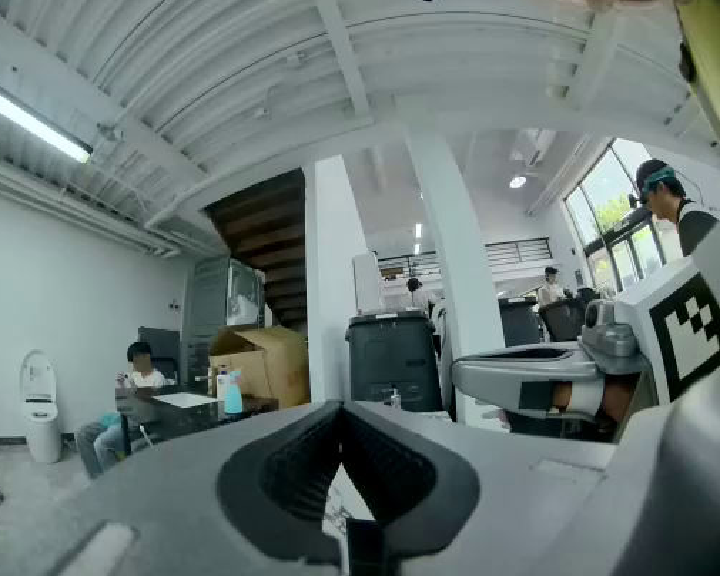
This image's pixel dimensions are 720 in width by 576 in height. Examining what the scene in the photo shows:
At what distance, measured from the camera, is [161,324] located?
2.328 meters

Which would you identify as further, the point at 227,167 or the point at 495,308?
the point at 227,167

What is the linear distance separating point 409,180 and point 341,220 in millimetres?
4457

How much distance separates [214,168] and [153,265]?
1.952 m

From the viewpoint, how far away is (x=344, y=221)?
2.388 meters

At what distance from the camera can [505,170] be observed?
5.160m

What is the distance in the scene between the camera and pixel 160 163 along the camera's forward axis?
4.090 ft

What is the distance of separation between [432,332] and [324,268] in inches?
33.77

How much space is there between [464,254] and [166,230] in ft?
10.570

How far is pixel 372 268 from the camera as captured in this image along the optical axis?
2522 mm

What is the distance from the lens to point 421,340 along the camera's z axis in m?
1.265

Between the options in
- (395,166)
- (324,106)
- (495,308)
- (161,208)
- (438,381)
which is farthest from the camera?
(395,166)

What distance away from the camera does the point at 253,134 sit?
1.493m

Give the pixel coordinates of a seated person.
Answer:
(136,372)

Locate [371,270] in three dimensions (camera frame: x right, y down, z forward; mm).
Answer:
(135, -209, 2516)

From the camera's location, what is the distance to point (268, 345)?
1.139 metres

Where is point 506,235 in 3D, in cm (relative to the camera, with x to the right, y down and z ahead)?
(482.9, -172.4, 640.8)
